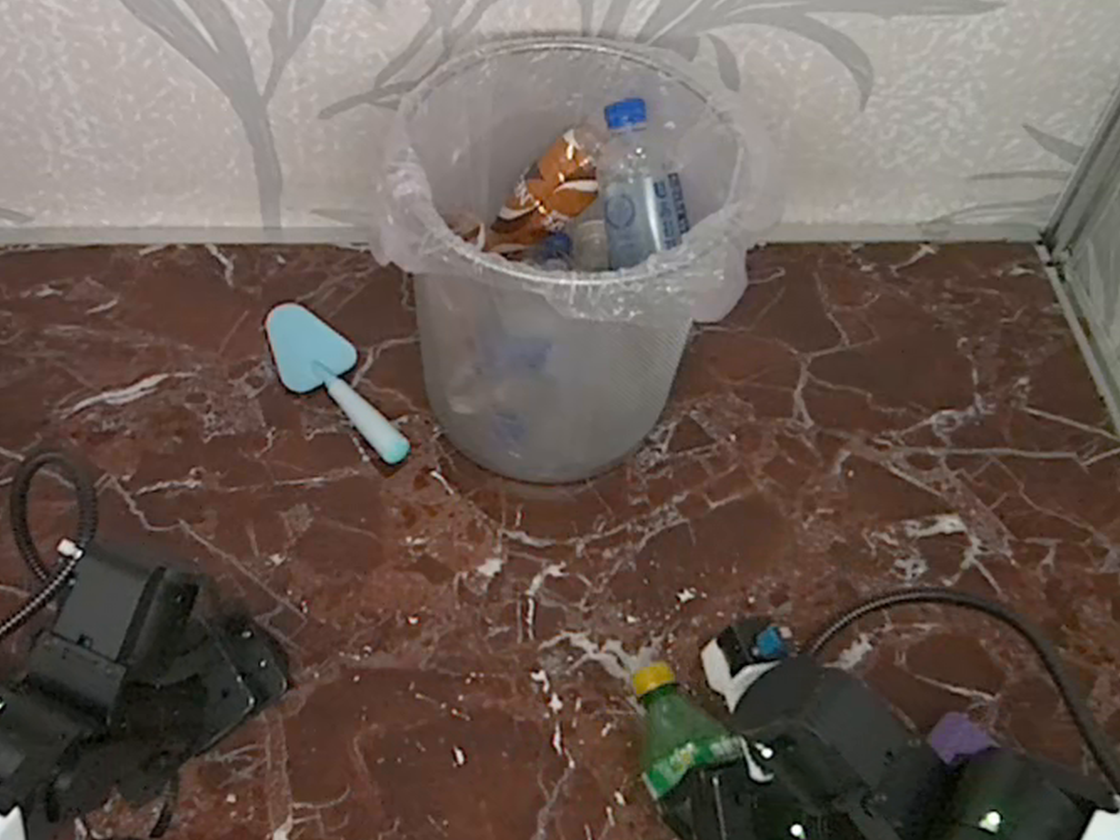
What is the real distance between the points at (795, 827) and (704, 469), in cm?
41.9
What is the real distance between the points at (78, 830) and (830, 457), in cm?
67.9
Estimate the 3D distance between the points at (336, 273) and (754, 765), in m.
0.648
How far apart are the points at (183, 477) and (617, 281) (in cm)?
44.2
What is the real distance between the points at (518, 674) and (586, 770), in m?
0.088
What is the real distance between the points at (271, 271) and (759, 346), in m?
0.477
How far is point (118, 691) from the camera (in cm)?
61.8
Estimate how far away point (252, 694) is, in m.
0.729
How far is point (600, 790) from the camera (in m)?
0.886
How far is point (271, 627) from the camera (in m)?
0.970
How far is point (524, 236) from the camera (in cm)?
106.1
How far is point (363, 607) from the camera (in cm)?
98.4
